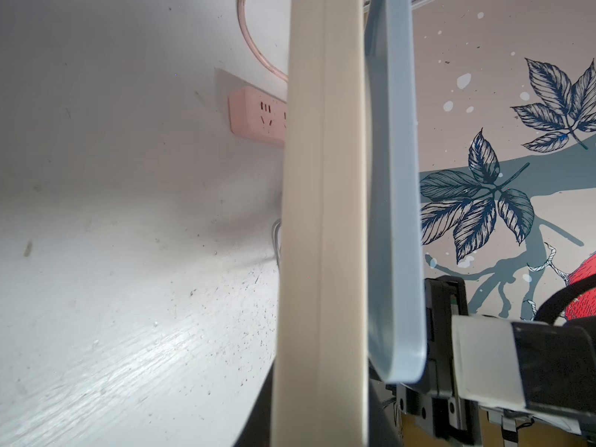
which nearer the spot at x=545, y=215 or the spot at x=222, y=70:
the spot at x=222, y=70
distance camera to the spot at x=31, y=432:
149 mm
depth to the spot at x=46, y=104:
156 mm
